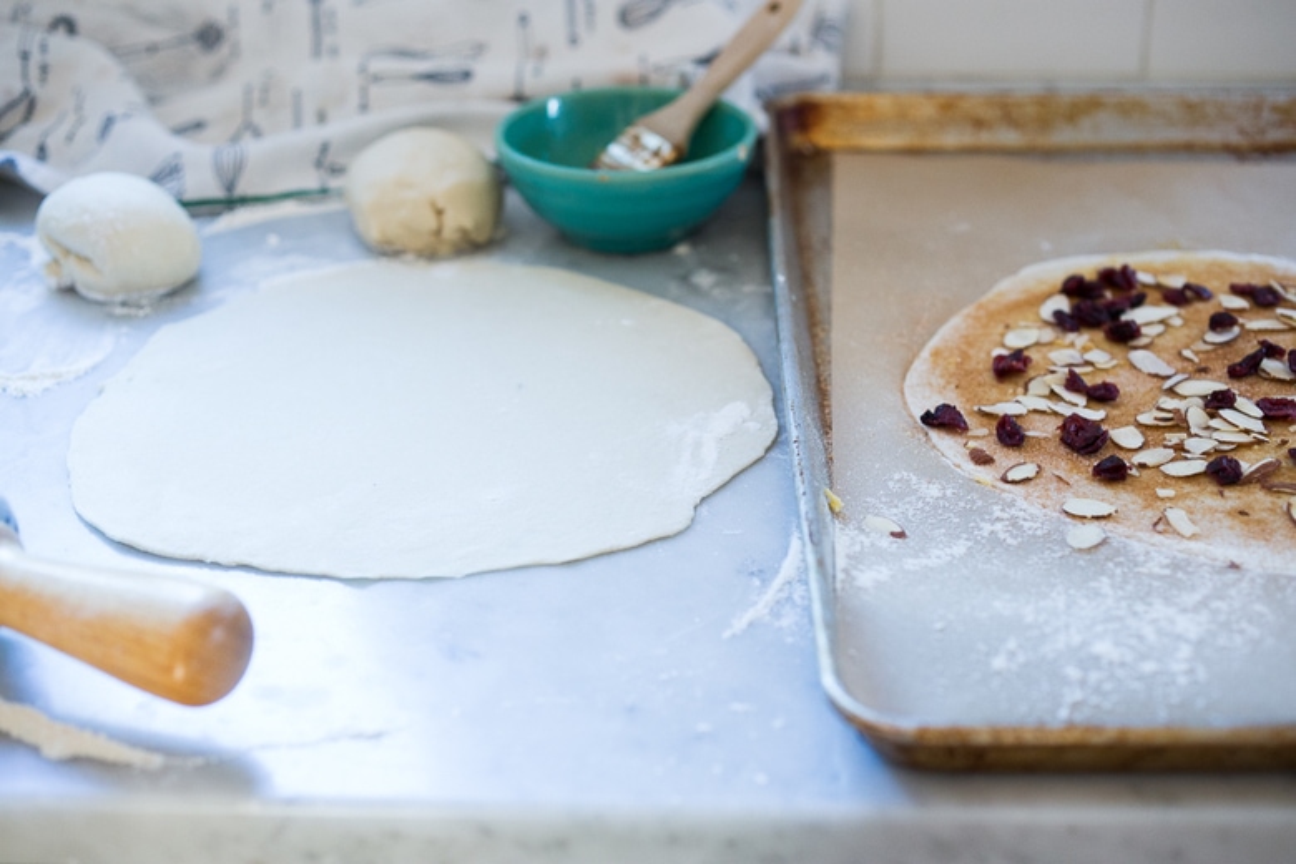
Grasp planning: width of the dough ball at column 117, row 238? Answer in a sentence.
The physical width of the dough ball at column 117, row 238 comes out to 7.7 cm.

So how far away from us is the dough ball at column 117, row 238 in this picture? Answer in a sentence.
In camera coordinates, the dough ball at column 117, row 238 has a depth of 81.3 cm.

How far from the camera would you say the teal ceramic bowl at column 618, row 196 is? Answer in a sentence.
In this image, the depth of the teal ceramic bowl at column 618, row 196 is roughly 83.1 cm.

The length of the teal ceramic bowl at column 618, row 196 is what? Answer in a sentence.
A ruler laid along the teal ceramic bowl at column 618, row 196 would read about 11.6 cm.

